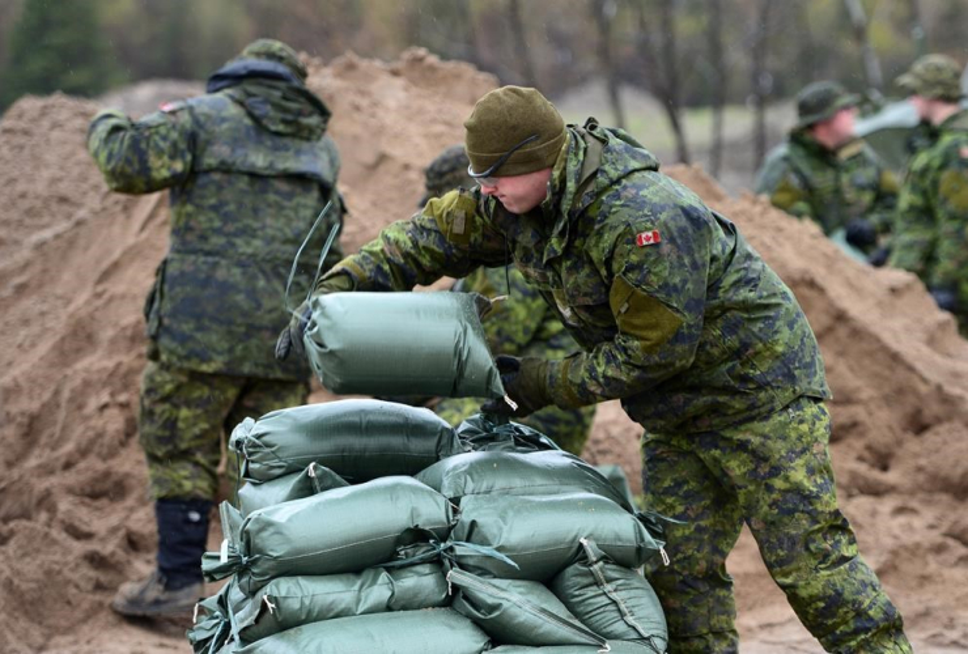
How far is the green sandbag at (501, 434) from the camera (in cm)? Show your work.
Endpoints: (458, 437), (551, 439)
True size ≈ 28.4 cm
Apparent size = √((551 - 458)² + (439 - 437)²) = 93 px
Focal length ≈ 2470 px
Depth = focal length · true size / apparent size = 2470 · 28.4 / 93 = 754.3 cm
